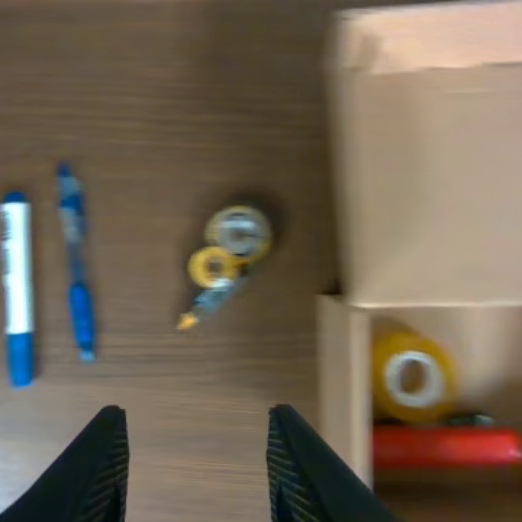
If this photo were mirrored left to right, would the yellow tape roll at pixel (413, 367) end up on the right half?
no
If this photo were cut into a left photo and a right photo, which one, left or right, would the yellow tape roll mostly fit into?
right
